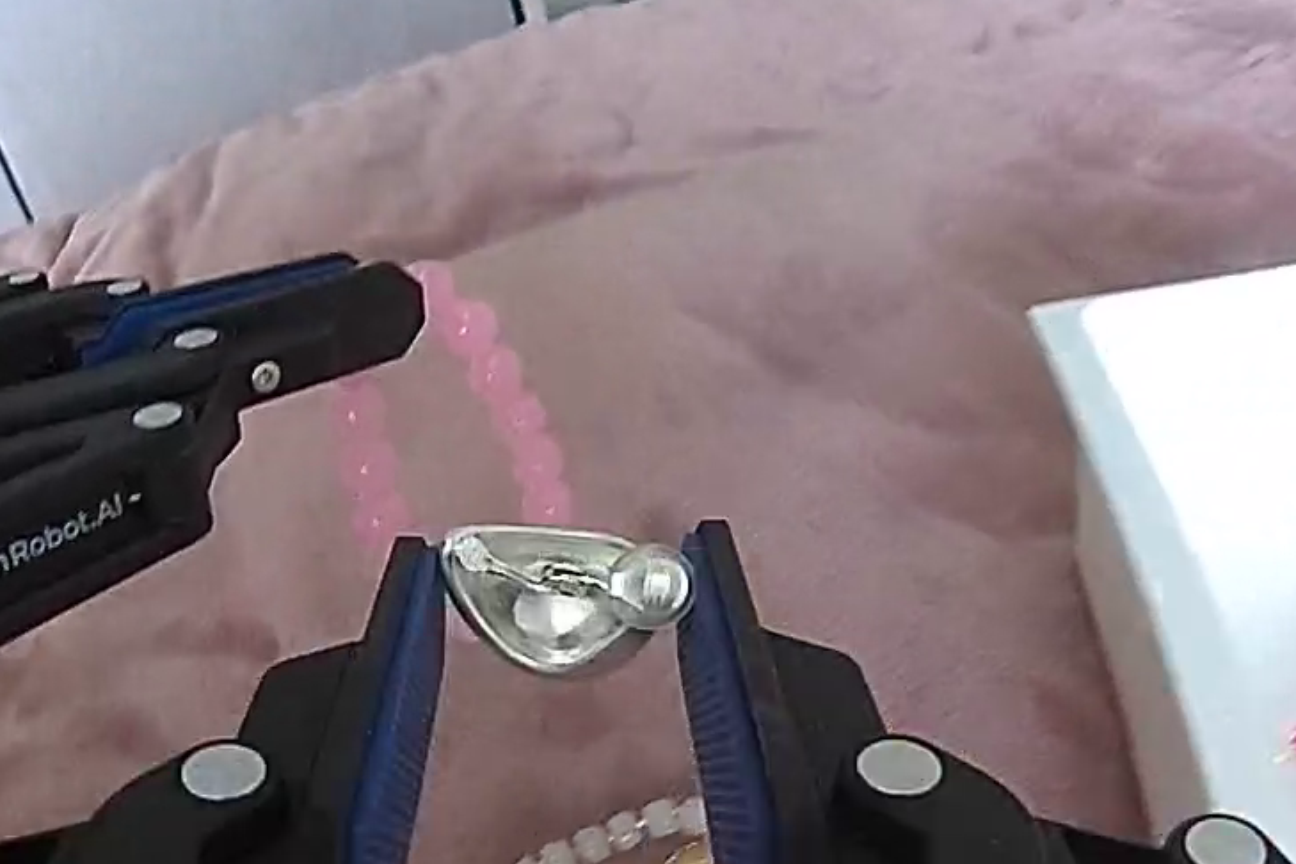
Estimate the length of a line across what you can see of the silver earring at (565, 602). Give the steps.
Actual span ≈ 1.6 cm
Endpoints: (565, 530), (565, 674)
Span in pixels = 674 - 530 = 144 px
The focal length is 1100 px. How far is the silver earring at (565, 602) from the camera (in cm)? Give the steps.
Distance = focal length × actual span / span in pixels = 1100 × 1.6 / 144 = 12.2 cm
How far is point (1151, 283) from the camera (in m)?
0.443
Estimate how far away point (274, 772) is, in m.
0.073
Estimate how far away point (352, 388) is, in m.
0.471
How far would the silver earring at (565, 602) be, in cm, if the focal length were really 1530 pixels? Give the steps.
Distance = focal length × actual span / span in pixels = 1530 × 1.6 / 144 = 17.0 cm
